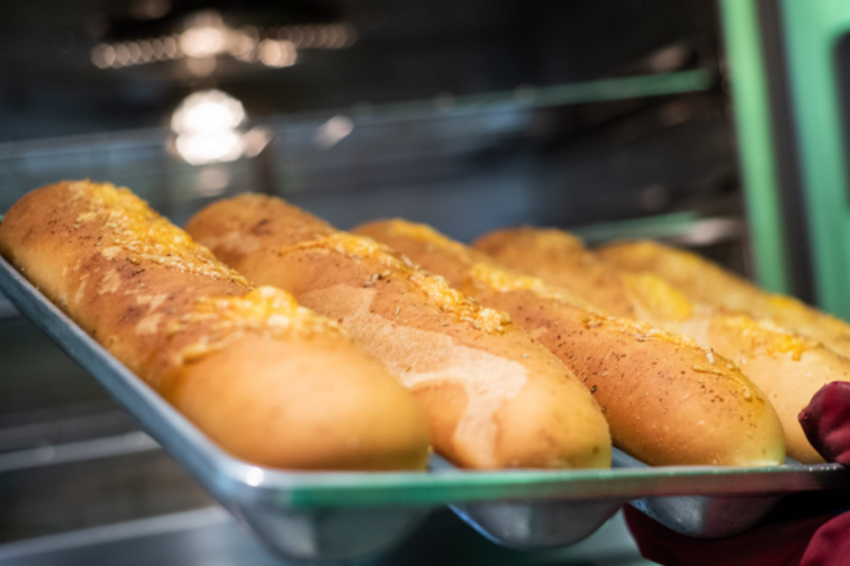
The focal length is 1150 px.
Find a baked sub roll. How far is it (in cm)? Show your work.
Pixel: (619, 361)
Edges: (368, 224), (780, 459)
Apparent size = sqrt((780 - 368)^2 + (459 - 224)^2) = 474 px
Physical size: about 20.0 cm
Distance from the camera = focal length * physical size / apparent size = 1150 * 20.0 / 474 = 48.5 cm
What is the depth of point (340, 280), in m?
0.51
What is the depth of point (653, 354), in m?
0.49
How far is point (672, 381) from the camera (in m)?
0.48
